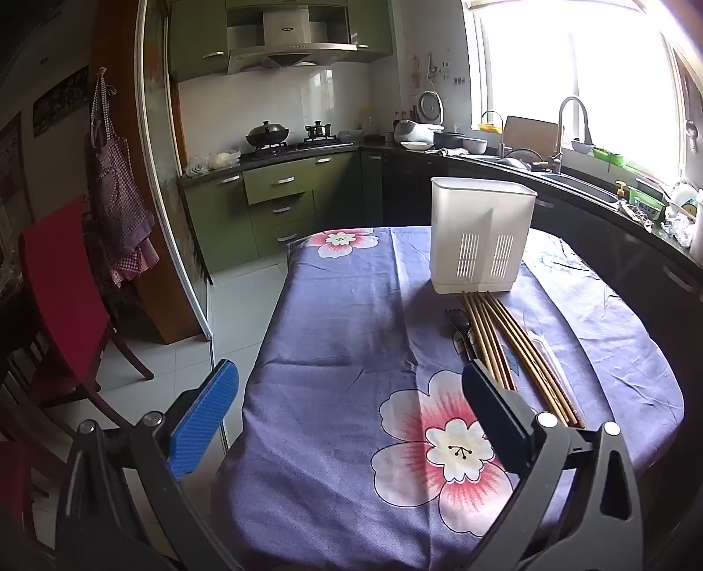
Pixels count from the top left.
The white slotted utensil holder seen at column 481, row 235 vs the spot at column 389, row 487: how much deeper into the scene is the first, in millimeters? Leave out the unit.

147

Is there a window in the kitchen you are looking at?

Yes, there is.

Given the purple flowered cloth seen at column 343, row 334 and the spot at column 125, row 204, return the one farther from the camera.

spot at column 125, row 204

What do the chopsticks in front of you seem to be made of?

They seem to be made of wood or bamboo.

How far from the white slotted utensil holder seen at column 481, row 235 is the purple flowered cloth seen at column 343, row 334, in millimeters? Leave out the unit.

219

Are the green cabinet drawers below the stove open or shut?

They are shut.

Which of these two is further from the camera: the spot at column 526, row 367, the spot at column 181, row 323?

spot at column 181, row 323

